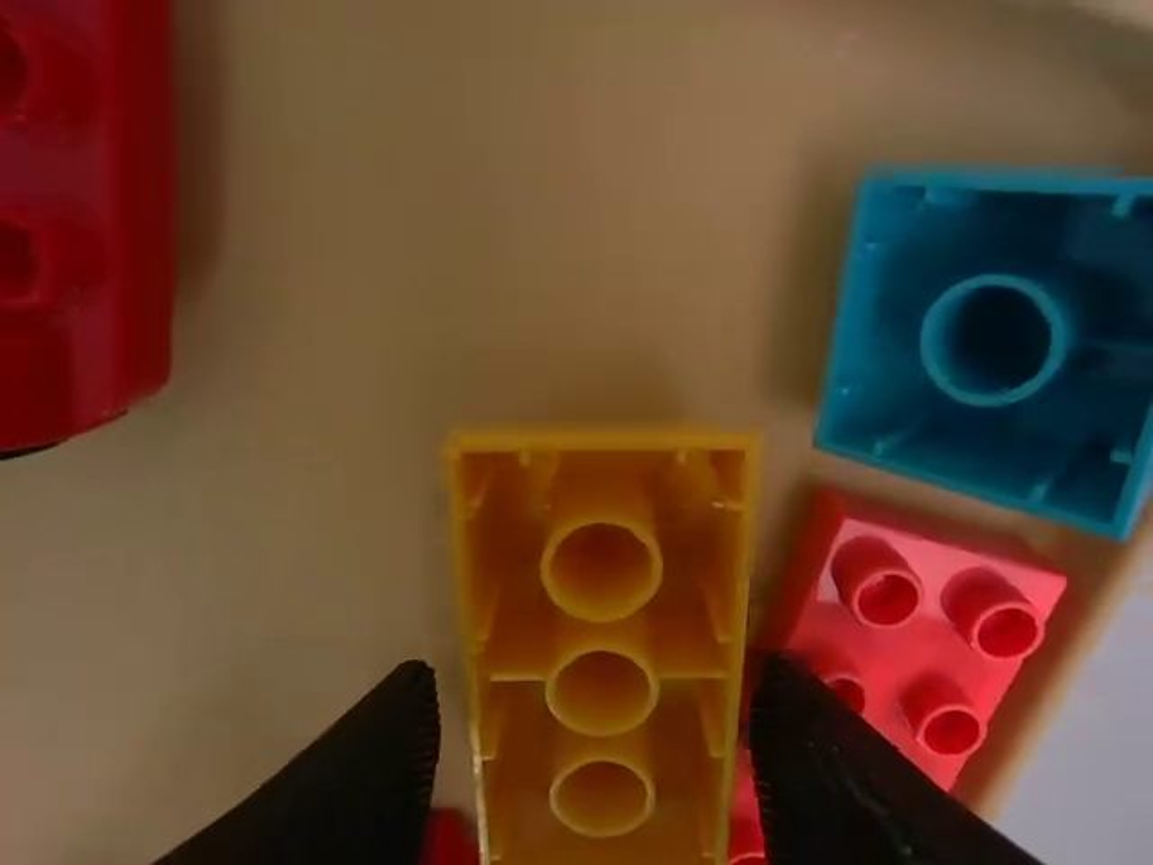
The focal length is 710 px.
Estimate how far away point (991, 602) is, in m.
0.088
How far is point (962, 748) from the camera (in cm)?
9.4
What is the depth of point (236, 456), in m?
0.097
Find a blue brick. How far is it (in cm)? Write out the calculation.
Pixel: (991, 370)
Edges: (977, 495), (1031, 174)
Size in pixels = √((1031 − 977)² + (495 − 174)²) = 326 px
Actual size ≈ 3.2 cm
Distance from the camera = focal length × actual size ÷ size in pixels = 710 × 3.2 ÷ 326 = 7.0 cm
